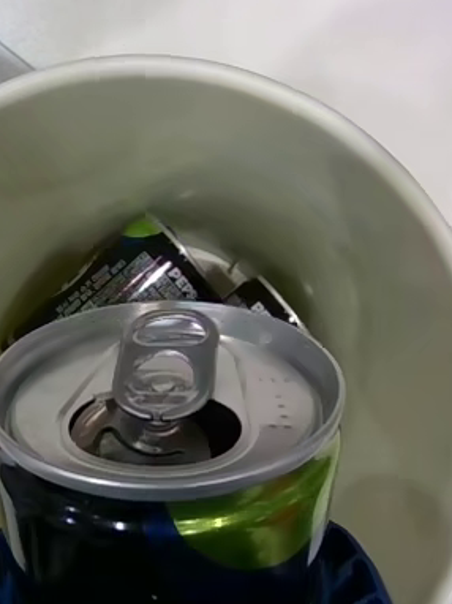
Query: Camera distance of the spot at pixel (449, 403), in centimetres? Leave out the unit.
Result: 20.6
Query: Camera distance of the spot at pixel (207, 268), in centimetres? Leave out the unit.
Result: 33.7
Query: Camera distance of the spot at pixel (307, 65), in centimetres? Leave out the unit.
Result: 40.7
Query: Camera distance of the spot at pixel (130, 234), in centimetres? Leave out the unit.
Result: 30.5
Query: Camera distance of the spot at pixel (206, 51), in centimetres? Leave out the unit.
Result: 40.4
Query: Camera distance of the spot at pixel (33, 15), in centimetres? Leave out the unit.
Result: 39.8
